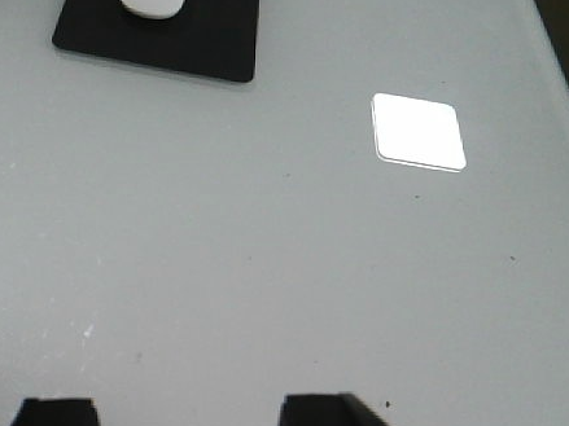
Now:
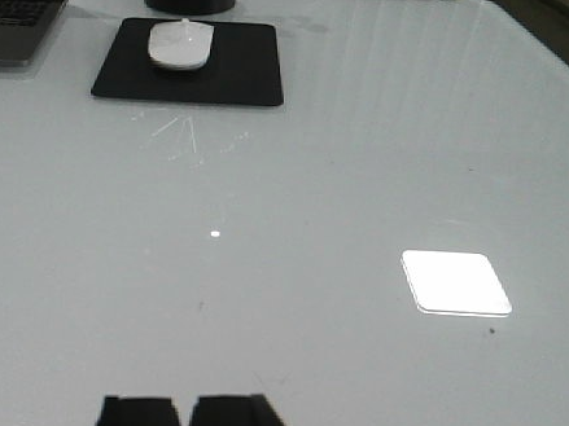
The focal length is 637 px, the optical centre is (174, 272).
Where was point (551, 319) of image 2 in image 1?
[444, 394]
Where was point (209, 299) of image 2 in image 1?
[148, 352]
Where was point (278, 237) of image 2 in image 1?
[221, 275]
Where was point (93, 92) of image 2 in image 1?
[54, 41]
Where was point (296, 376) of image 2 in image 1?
out of view
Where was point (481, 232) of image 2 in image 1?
[409, 282]
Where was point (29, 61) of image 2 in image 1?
out of view
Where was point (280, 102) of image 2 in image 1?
[251, 78]
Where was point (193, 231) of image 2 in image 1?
[142, 260]
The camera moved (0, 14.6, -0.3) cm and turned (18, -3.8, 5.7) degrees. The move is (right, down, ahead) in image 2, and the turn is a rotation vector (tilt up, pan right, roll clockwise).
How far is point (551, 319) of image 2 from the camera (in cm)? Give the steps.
Same point in image 1: (444, 394)
Lens distortion: small
With the camera's turn undone = (444, 394) rotated by (-18, 3.8, -5.7) degrees = (554, 595)
Disparity in y = 595 - 319 = 276 px
Pixels from centre = 595 - 272 = 323 px
Depth = (focal length * move down - pixels from centre * move ahead) / disparity = (637 * 14.6 - 323 * (-0.3)) / 276 = (9300.2 - (-96.9)) / 276 = 9397.1 / 276 = 34.0 cm
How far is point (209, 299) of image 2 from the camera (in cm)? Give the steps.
Same point in image 1: (148, 352)
Lens distortion: small
With the camera's turn undone = (148, 352) rotated by (-18, 3.8, -5.7) degrees = (210, 571)
Disparity in y = 571 - 299 = 272 px
Pixels from centre = 571 - 272 = 299 px
Depth = (focal length * move down - pixels from centre * move ahead) / disparity = (637 * 14.6 - 299 * (-0.3)) / 272 = (9300.2 - (-89.7)) / 272 = 9389.9 / 272 = 34.5 cm
